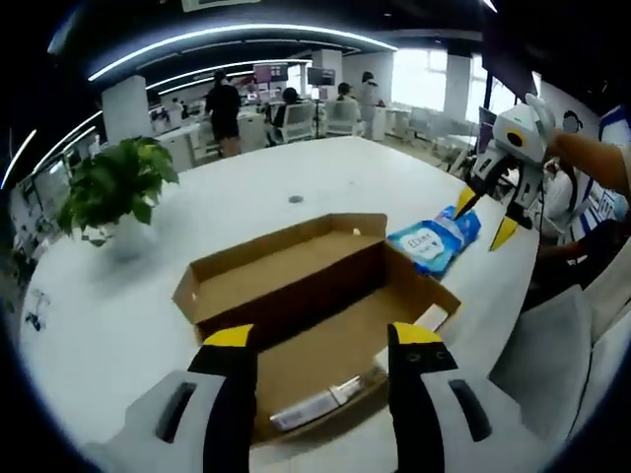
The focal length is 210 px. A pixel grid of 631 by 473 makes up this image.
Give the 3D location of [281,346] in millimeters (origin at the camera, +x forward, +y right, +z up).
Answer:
(261, -59, -158)

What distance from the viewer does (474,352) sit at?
229 mm

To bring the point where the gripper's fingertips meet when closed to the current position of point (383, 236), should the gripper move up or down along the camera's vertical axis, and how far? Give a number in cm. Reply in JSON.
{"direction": "up", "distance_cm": 4.7}

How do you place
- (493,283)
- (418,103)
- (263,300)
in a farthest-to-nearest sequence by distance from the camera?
1. (418,103)
2. (493,283)
3. (263,300)

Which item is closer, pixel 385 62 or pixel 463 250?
pixel 463 250

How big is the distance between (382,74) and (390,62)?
0.468 meters

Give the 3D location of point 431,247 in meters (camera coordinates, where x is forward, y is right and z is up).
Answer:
(0.371, 0.213, -0.026)

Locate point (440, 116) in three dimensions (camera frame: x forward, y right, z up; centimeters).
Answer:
(345.2, 252.6, 254.8)

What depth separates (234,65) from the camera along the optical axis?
408.2 centimetres

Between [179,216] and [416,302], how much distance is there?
0.644 meters

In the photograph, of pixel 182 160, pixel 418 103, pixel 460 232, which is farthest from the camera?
pixel 418 103

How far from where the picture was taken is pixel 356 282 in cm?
31.9

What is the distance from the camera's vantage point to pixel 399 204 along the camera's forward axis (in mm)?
566

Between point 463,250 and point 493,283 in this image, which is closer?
point 493,283

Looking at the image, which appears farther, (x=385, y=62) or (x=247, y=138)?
(x=385, y=62)

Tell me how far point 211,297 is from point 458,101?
5.345 m

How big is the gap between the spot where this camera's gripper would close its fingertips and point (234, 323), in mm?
158

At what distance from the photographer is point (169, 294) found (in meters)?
0.313

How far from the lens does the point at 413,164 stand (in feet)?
2.809

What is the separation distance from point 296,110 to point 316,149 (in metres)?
1.784

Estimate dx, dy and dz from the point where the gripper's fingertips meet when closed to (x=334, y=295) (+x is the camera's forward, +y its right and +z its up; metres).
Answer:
(0.180, 0.020, -0.040)

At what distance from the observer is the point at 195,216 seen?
20.48 inches

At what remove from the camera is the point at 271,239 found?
1.266 feet

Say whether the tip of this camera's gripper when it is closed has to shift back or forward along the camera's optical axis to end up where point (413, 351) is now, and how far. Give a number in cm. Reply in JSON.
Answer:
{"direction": "back", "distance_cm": 4.6}

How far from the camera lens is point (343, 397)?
7.27 inches

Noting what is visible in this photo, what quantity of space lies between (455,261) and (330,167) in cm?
56.8

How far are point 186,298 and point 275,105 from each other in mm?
3273
